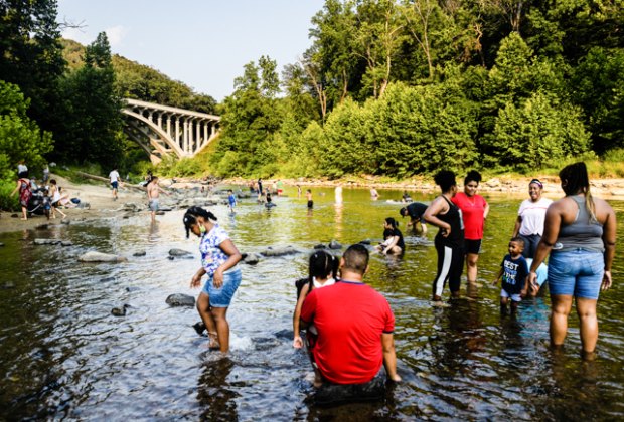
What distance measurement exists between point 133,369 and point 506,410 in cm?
466

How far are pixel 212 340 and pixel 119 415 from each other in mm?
1881

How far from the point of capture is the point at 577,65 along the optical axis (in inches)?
2053

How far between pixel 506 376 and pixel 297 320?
271cm

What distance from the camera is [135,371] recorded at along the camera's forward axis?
5840mm

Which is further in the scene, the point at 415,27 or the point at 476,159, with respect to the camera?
the point at 415,27

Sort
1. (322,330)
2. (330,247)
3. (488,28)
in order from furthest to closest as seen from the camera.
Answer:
(488,28) → (330,247) → (322,330)

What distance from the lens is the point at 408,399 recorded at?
495cm

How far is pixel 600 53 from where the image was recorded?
46000mm

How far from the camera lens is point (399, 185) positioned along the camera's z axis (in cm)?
5403

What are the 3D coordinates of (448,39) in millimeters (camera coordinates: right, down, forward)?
(19600, -24663, 62875)

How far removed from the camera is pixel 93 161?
49.9 m

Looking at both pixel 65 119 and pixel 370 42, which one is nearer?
pixel 65 119

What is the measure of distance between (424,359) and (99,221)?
20.1m

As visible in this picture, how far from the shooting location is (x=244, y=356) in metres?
6.30

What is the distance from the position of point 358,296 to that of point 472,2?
70.1 metres

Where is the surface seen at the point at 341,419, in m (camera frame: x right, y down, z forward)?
(0.30, 2.14, 4.47)

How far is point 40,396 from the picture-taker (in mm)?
5113

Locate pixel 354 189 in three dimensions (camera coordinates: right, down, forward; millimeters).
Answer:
(5014, -2537, 51281)

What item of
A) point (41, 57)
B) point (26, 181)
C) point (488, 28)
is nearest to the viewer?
point (26, 181)

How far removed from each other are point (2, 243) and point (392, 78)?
7148 centimetres

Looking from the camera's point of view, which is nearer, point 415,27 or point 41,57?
point 41,57

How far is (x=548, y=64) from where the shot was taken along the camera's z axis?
49.1 metres
